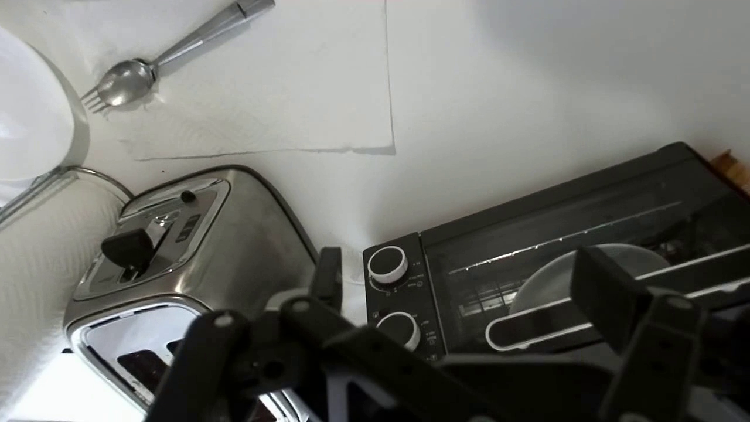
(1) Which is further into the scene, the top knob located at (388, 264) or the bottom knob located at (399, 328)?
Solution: The top knob is the farther one.
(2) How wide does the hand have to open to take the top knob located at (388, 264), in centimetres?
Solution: That'd be about 4.1 cm.
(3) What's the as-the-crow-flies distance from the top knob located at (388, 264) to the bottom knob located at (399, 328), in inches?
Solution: 3.2 in or so.
